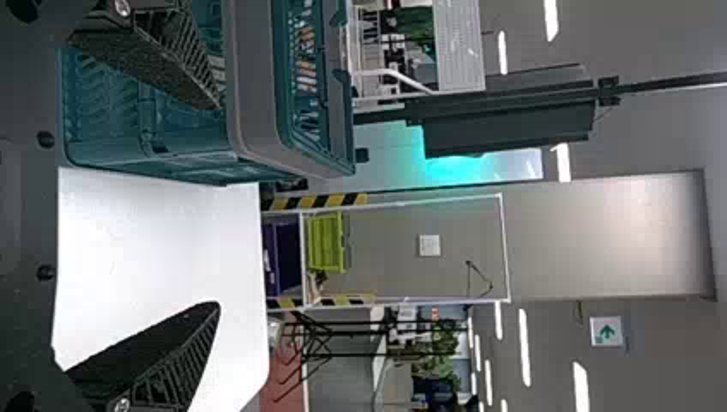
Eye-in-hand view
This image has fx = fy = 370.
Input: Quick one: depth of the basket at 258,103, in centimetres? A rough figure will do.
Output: 33 cm.
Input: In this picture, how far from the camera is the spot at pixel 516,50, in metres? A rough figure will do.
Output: 5.21 m.
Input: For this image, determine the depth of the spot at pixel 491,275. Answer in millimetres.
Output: 2235 mm.
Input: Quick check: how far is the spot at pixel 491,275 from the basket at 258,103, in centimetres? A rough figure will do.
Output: 214 cm.
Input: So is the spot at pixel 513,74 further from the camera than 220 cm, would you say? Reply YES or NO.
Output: NO.
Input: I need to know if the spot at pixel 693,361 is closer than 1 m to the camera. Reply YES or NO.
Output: NO.
